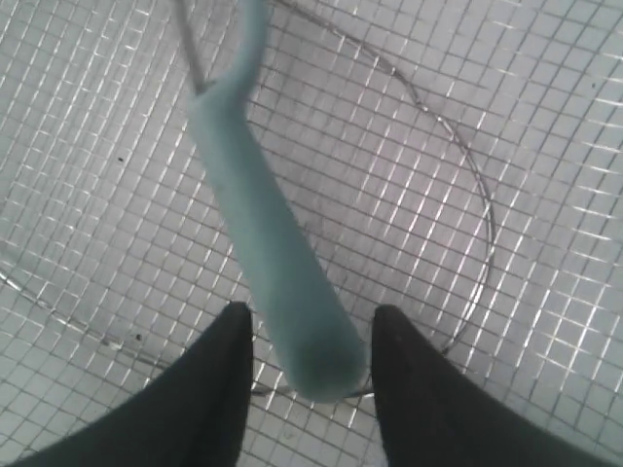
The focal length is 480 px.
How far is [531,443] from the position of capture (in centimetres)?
6.5

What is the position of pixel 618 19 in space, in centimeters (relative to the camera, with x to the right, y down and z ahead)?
(11.1, -7.0, 17.4)

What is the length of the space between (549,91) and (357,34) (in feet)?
0.243

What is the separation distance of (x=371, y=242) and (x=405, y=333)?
8.8 cm

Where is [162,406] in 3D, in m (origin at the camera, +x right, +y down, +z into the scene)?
(-0.023, 0.030, 0.075)

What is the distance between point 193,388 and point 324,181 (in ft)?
0.387

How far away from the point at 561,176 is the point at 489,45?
0.182 feet

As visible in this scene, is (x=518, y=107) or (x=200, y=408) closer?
(x=200, y=408)

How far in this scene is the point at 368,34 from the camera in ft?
0.606

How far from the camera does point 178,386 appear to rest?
0.264ft

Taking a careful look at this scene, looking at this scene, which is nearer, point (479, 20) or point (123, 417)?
point (123, 417)

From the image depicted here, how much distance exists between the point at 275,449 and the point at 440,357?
115 millimetres

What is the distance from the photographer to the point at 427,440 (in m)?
0.071

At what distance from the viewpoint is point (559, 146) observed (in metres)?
0.180

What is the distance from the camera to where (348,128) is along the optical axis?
0.608 feet

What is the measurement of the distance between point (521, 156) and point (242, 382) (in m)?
0.134

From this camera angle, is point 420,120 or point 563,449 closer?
point 563,449

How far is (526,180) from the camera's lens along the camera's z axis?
18.2cm

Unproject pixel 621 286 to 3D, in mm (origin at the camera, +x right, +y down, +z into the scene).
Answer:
(114, 26, 178)

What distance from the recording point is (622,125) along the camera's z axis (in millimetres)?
178

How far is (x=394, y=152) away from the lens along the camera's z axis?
0.187 m
